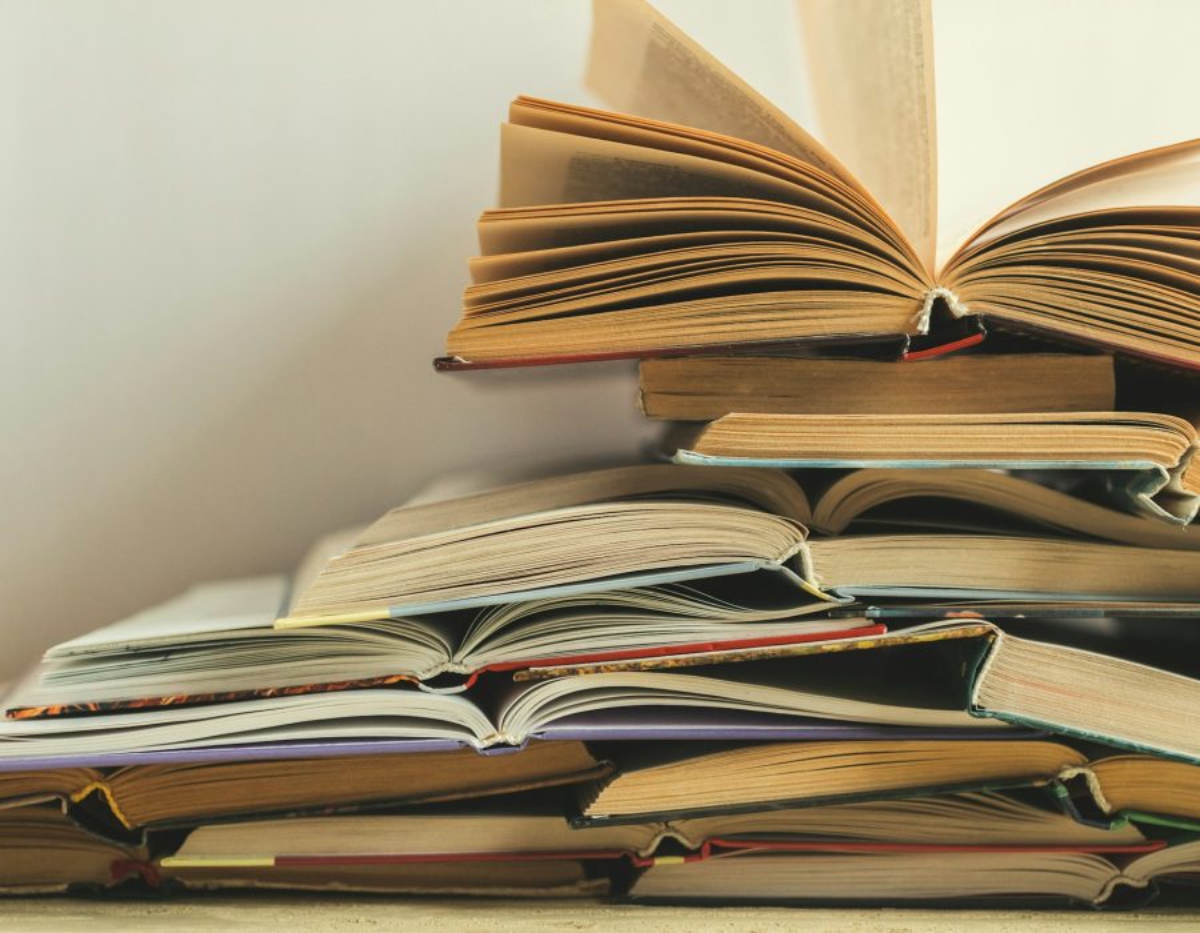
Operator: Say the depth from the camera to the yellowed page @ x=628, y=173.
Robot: 17.3 inches
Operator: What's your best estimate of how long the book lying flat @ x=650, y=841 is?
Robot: 10.9 inches
